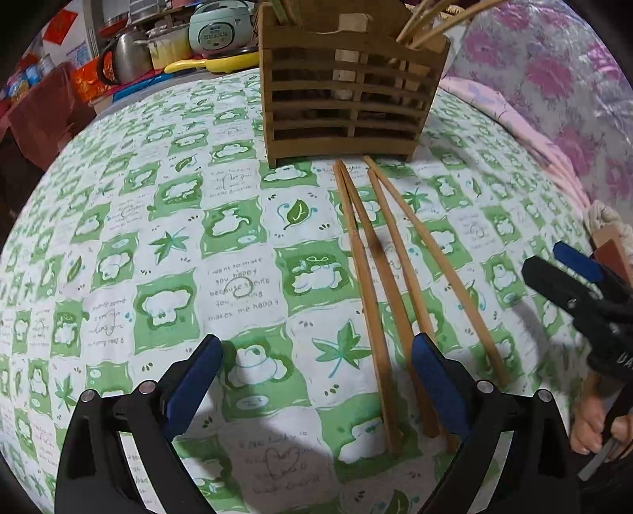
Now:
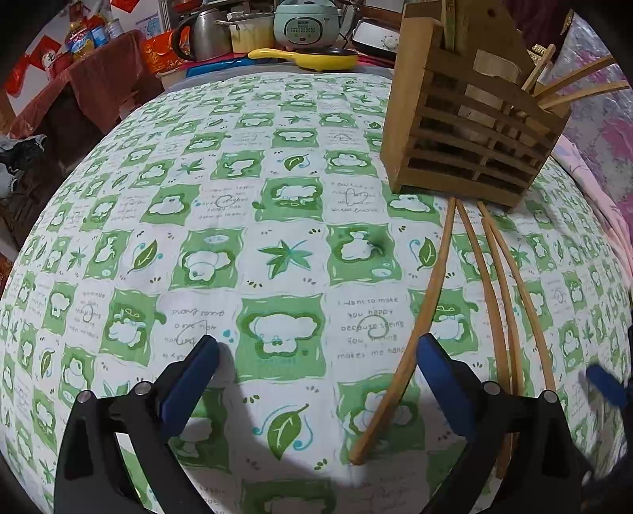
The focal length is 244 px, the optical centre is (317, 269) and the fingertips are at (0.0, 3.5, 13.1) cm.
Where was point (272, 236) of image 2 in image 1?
[159, 230]
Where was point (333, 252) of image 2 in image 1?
[206, 232]
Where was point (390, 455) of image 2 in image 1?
[272, 412]
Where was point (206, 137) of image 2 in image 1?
[118, 159]
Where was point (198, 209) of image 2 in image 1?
[108, 223]
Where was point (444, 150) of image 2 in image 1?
[309, 115]
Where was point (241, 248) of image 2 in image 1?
[137, 246]
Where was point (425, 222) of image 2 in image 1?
[298, 186]
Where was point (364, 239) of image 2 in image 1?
[234, 214]
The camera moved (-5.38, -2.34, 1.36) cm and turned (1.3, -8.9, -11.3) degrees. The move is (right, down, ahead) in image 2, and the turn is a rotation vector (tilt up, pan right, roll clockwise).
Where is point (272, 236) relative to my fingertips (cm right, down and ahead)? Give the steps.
In image 1: (159, 230)
Lens distortion: too large to triangulate
Estimated depth ≈ 14.9 cm
Right of the camera = (x − centre x) × depth ÷ focal length = (272 − 317) × 14.9 ÷ 244 = -2.7 cm
Down from the camera = (y − centre y) × depth ÷ focal length = (236 − 269) × 14.9 ÷ 244 = -2.0 cm
From the fingertips = (right, down, depth) − fingertips = (-2.7, -2.0, 14.9) − (0.0, 3.5, 13.1) = (-2.7, -5.5, 1.8) cm
If I closed now, would that point be between the fingertips? no
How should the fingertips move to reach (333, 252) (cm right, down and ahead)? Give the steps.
In image 1: (206, 232)
Lens distortion: too large to triangulate
Estimated depth ≈ 14.5 cm
Right of the camera = (x − centre x) × depth ÷ focal length = (333 − 317) × 14.5 ÷ 244 = 1.0 cm
Down from the camera = (y − centre y) × depth ÷ focal length = (252 − 269) × 14.5 ÷ 244 = -1.0 cm
From the fingertips = (right, down, depth) − fingertips = (1.0, -1.0, 14.5) − (0.0, 3.5, 13.1) = (1.0, -4.5, 1.4) cm
If I closed now, would that point be between the fingertips? no
